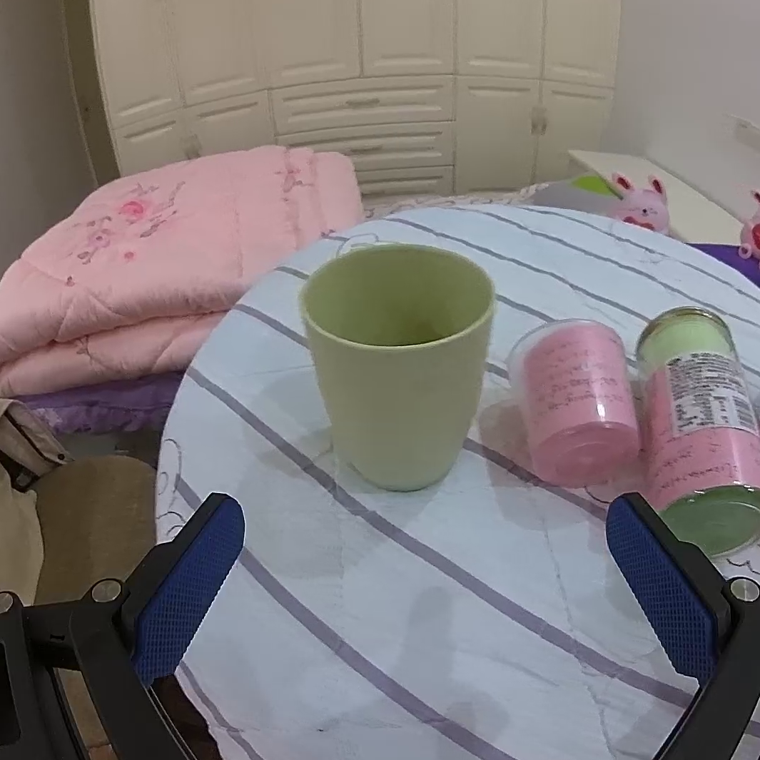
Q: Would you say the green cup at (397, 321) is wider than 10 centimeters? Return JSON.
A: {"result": false}
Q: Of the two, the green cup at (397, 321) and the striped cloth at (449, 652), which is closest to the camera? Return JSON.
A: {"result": "striped cloth"}
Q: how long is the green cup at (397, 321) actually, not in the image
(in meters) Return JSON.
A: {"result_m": 0.113}
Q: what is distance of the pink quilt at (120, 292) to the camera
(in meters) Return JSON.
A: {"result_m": 0.662}
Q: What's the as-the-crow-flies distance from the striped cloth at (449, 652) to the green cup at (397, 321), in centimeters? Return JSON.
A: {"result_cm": 15.7}
